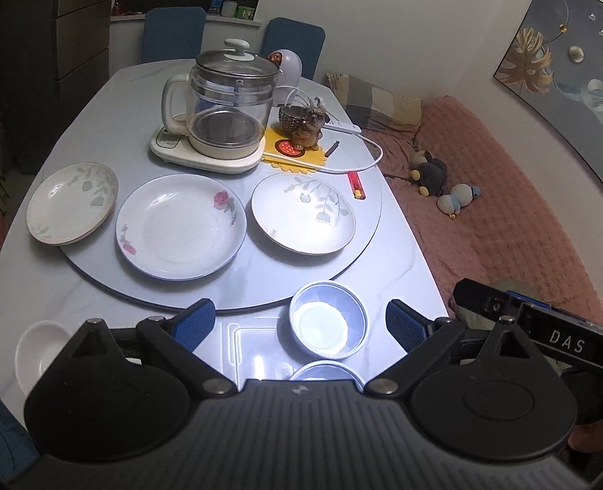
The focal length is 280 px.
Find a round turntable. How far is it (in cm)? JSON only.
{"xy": [361, 241], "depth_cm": 52.5}
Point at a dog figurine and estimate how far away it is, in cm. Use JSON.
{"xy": [305, 124], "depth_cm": 59.1}
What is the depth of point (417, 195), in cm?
140.1
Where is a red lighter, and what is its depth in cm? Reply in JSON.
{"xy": [356, 185], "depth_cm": 62.2}
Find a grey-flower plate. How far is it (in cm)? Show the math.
Location: (303, 215)
Opposite edges: (252, 196), (354, 233)
Apparent span = √((354 - 252)² + (233 - 196)²) = 109 px
Actual span ≈ 19.1 cm
Depth = focal length × actual span / apparent span = 280 × 19.1 / 109 = 49.1 cm
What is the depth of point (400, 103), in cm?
170.4
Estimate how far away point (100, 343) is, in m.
0.073
